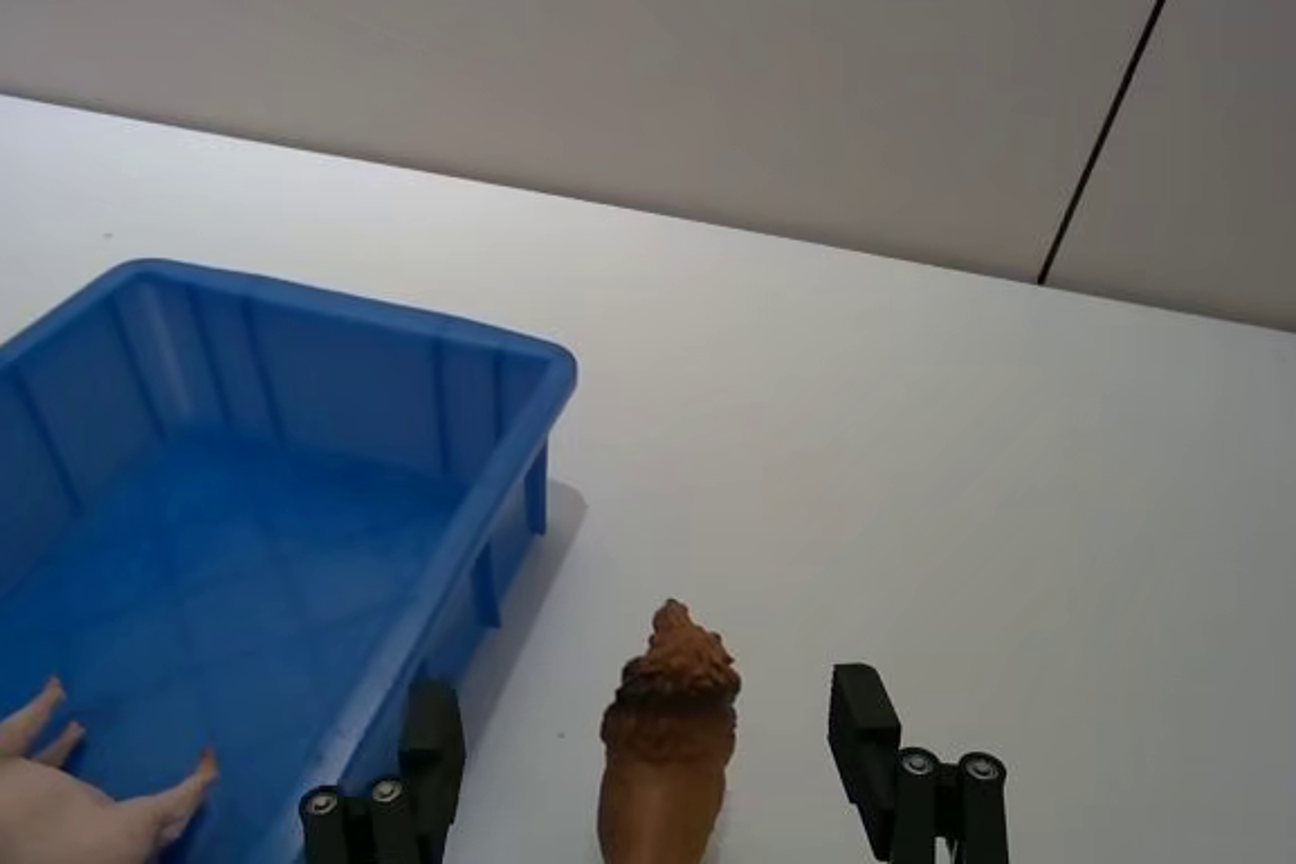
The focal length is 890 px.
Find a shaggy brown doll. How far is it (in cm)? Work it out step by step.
Pixel: (672, 732)
Opposite edges: (600, 737), (734, 749)
Span in pixels = √((734 - 600)² + (749 - 737)²) = 135 px
Real span ≈ 3.4 cm
Depth = focal length × real span / span in pixels = 890 × 3.4 / 135 = 22.4 cm
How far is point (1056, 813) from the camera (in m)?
0.273
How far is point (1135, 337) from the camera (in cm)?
46.8
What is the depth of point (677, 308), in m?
0.460
